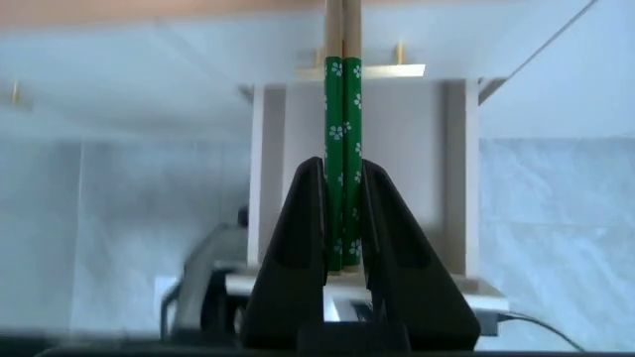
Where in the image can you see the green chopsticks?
(341, 99)

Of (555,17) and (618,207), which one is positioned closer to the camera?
(555,17)

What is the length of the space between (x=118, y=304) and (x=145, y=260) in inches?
8.44

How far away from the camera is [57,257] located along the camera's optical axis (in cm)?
109.3

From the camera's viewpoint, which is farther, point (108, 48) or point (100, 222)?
point (100, 222)

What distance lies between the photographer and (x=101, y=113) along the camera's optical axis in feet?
2.238

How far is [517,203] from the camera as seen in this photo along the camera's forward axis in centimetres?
94.2

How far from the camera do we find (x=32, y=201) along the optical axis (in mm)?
994

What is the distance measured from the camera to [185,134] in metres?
0.881

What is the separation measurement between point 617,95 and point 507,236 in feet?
1.704

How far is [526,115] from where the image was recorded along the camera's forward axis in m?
0.661

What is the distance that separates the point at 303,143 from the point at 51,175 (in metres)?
0.914

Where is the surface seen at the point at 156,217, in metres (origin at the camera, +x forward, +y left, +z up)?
(1.103, 0.551, -0.135)

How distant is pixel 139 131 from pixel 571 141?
1.200m

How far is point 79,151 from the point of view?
1130 millimetres

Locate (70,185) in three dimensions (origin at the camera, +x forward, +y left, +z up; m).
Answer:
(1.109, 0.851, -0.027)

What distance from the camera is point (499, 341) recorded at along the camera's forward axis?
37.30 inches

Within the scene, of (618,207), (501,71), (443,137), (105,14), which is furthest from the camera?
(618,207)
